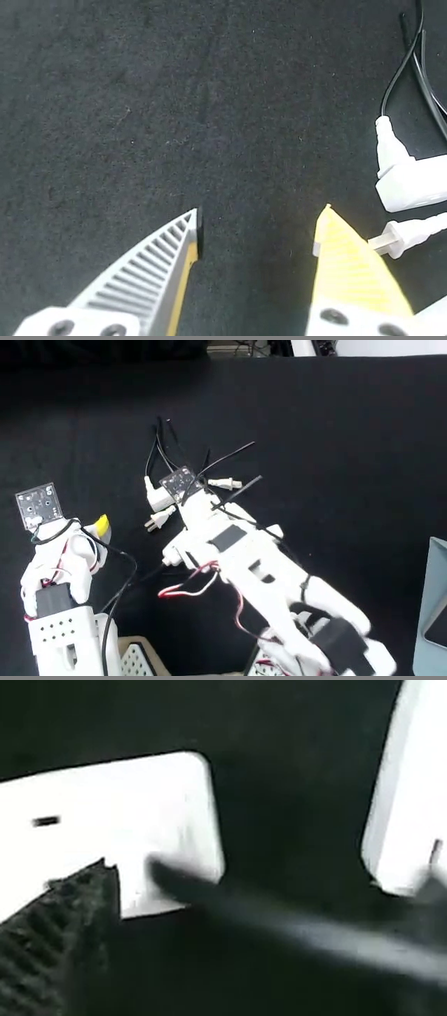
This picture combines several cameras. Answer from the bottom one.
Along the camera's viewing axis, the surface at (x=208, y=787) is 13.6 cm out.
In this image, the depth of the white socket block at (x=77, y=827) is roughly 13.4 cm.
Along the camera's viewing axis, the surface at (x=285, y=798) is 14.6 cm out.
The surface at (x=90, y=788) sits 13.3 cm from the camera.
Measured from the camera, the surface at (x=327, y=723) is 14.4 cm away.
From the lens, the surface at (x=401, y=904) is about 14.8 cm away.
